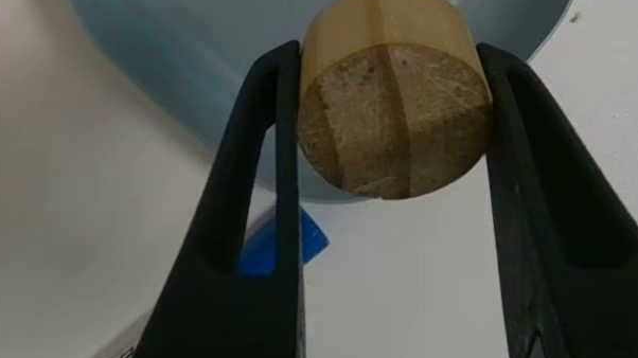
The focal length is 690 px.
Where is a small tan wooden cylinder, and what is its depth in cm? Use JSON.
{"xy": [395, 97], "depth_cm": 10.8}
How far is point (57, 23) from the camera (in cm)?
20.2
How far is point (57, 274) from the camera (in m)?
0.210
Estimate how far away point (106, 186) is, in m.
0.211
